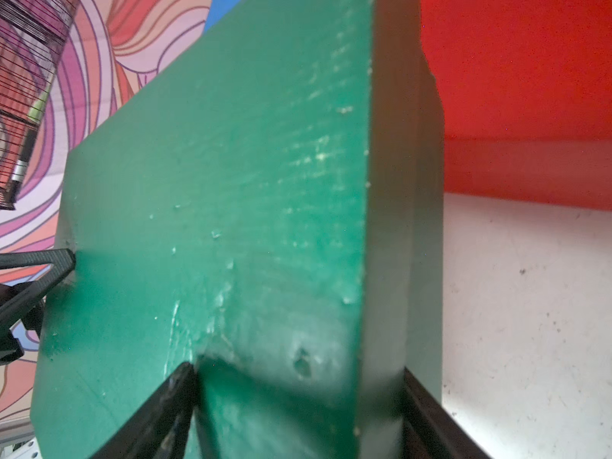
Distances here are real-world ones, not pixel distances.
Prompt: Quick check: how far is the spot at (327, 119) from the spot at (261, 107)? Answer in a sentence.
Response: The real-world distance between the spot at (327, 119) and the spot at (261, 107) is approximately 2.6 centimetres.

Prompt: How far does the camera sit from the spot at (261, 107)? Answer in a sentence.
Response: The depth of the spot at (261, 107) is 7.8 centimetres.

Prompt: What depth would a depth sensor at the camera report for the spot at (500, 358)? Answer in a sentence.
Response: The spot at (500, 358) appears at a camera distance of 22.5 centimetres.

Prompt: distance from camera to the spot at (15, 74)? Answer in a sentence.
Response: The range from the camera to the spot at (15, 74) is 38.6 centimetres.

Prompt: Tell me if the spot at (327, 119) is farther away than the spot at (54, 259).
Response: Nope.

Prompt: I'm wondering how far the spot at (15, 74) is from the spot at (500, 358). Answer in a sentence.
Response: From the spot at (500, 358) to the spot at (15, 74) it is 72.8 centimetres.

Prompt: The spot at (269, 51) is how far from the camera? Answer in a sentence.
Response: Along the camera's viewing axis, the spot at (269, 51) is 7.9 centimetres out.

Prompt: Distance from camera to the spot at (516, 230): does it exceed 10 centimetres?
Response: Yep.

